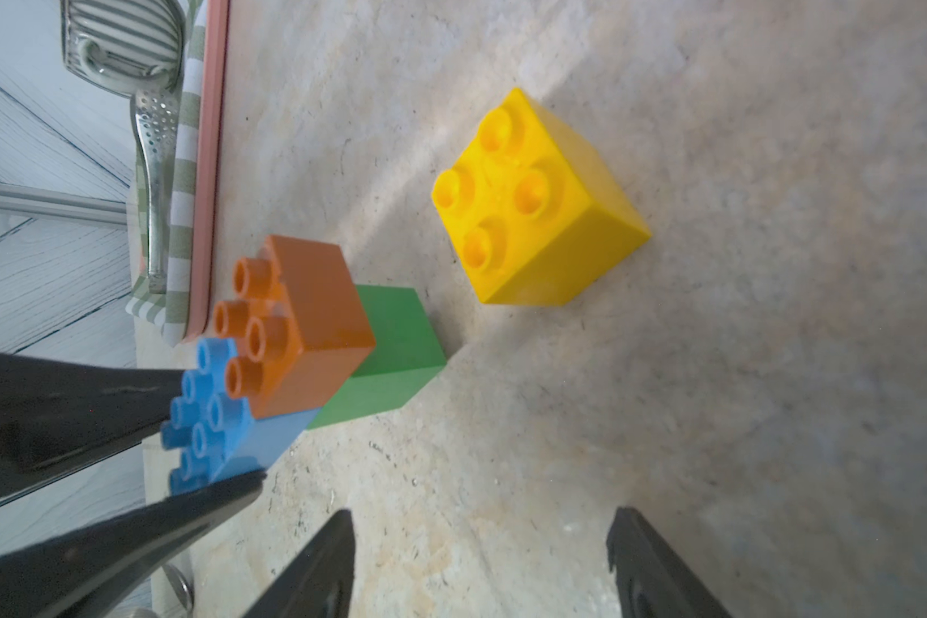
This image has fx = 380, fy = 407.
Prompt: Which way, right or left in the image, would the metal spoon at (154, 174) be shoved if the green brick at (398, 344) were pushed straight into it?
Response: Left.

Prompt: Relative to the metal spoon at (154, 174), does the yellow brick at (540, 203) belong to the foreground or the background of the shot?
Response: The foreground.

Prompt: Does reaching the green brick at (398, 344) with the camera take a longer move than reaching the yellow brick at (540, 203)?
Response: Yes.

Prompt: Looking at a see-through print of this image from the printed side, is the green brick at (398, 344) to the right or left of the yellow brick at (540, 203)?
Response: Left.

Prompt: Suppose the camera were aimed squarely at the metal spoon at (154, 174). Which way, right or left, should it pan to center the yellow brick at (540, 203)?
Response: Right.

